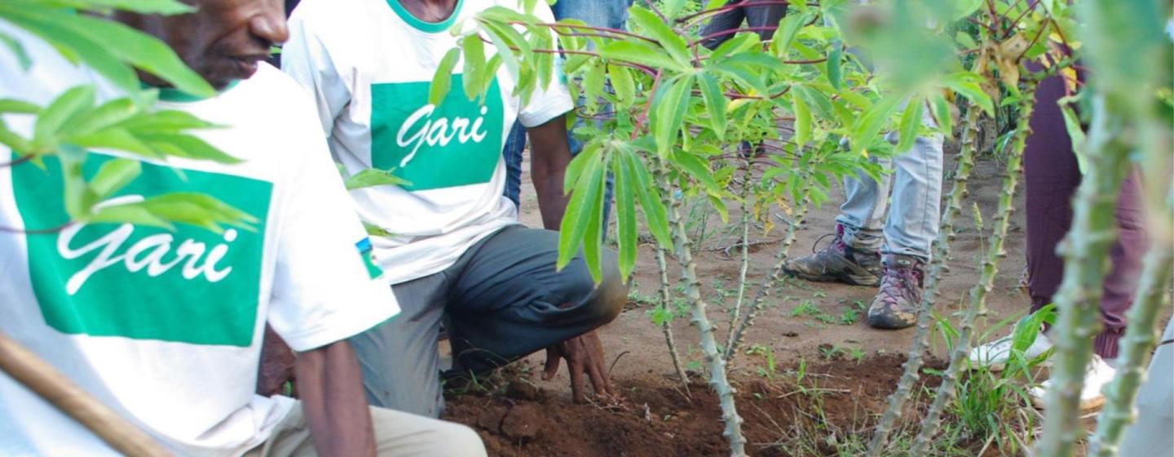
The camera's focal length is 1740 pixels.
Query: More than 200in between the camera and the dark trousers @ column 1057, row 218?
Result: no
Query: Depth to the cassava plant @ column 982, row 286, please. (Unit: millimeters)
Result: 3203mm
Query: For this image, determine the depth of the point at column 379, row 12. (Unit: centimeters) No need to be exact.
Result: 391cm
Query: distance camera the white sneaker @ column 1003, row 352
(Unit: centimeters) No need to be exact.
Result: 406cm
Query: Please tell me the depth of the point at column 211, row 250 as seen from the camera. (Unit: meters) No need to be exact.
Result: 3.04m
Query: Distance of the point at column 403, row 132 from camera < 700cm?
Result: yes
